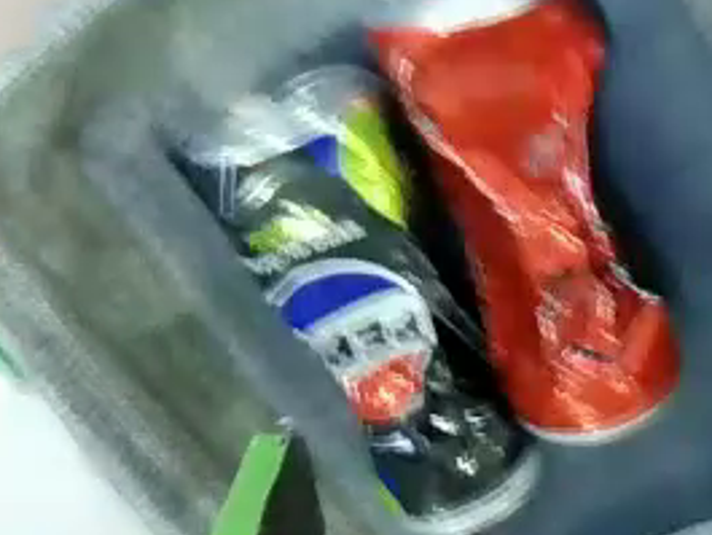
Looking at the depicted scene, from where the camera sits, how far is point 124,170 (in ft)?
1.009

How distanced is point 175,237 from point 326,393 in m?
0.073

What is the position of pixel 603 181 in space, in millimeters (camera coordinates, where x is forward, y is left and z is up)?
(269, -70, 24)

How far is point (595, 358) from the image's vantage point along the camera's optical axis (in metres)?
0.258

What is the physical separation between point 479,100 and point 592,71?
0.102 ft

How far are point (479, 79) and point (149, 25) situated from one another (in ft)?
0.321

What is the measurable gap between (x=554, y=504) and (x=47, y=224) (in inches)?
7.54

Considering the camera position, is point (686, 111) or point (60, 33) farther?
point (686, 111)

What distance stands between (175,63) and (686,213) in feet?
0.509

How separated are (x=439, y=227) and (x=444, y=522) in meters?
0.085

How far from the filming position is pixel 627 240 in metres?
0.275

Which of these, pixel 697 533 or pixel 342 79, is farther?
pixel 697 533

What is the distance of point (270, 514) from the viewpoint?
0.409 ft

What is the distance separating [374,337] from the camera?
26.4 cm

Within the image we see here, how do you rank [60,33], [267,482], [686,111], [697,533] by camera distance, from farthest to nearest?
[697,533] > [686,111] > [60,33] > [267,482]

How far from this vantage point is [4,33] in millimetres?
312

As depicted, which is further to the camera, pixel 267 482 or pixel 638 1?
pixel 638 1

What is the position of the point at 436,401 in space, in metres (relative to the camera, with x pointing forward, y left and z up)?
(0.269, -0.022, -0.037)

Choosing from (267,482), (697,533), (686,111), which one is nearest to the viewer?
(267,482)

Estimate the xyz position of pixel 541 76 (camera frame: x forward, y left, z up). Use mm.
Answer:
(239, -46, 48)

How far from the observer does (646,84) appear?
0.252 metres

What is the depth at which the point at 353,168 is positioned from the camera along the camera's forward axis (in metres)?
0.241

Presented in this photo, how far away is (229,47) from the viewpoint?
0.278 meters
